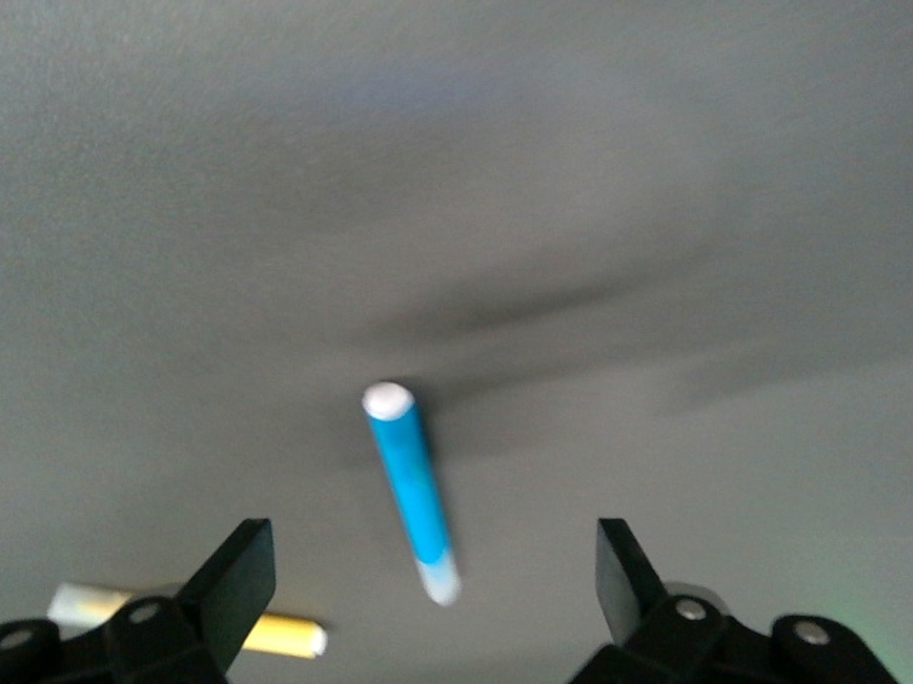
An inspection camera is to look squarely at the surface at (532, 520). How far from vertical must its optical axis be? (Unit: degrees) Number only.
0
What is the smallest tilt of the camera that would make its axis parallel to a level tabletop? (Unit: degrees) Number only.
52
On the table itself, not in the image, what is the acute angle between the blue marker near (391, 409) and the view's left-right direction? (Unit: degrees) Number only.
82
